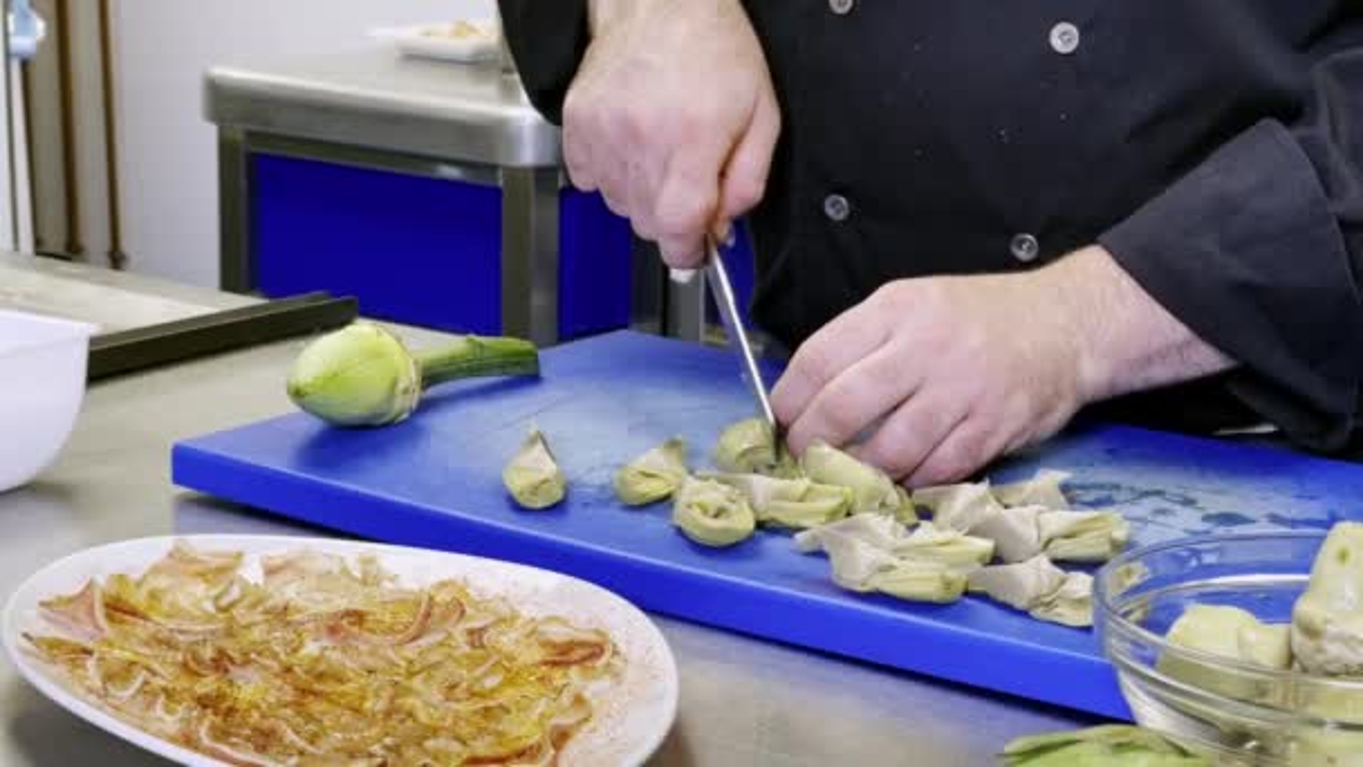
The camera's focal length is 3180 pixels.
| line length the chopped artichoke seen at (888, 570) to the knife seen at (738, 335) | 0.31 m |
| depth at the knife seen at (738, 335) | 1.69 m |
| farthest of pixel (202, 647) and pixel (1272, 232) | Pixel (1272, 232) |
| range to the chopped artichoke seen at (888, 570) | 1.40 m |
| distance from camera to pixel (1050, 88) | 1.72 m |
